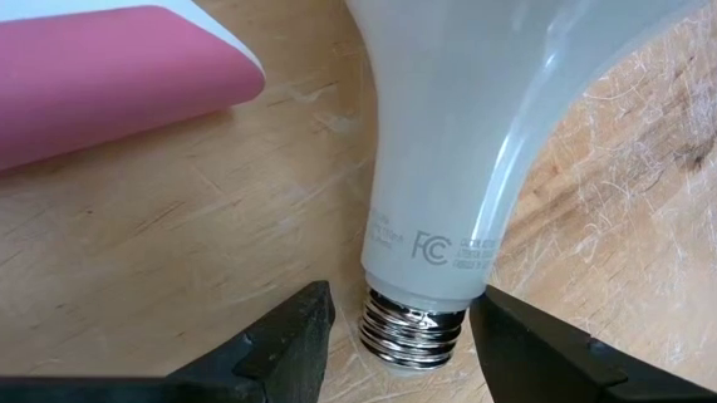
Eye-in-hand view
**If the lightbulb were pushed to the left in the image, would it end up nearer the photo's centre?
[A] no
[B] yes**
B

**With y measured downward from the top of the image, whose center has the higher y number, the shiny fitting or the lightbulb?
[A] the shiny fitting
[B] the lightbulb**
A

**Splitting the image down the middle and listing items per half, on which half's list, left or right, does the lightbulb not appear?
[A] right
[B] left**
B

